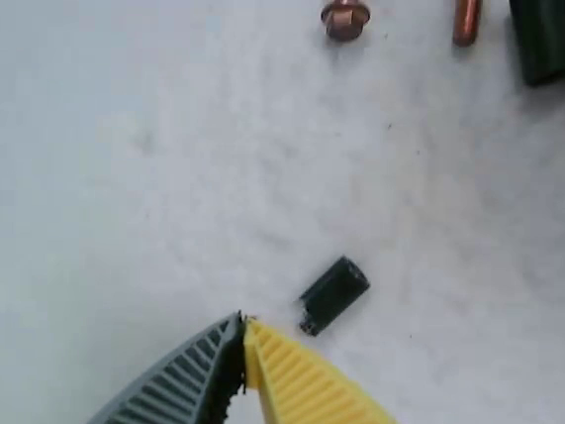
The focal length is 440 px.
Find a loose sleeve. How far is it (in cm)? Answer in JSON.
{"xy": [333, 294], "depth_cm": 18.7}
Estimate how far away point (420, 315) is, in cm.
19.0
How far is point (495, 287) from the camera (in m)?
0.182
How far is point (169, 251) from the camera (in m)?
0.223
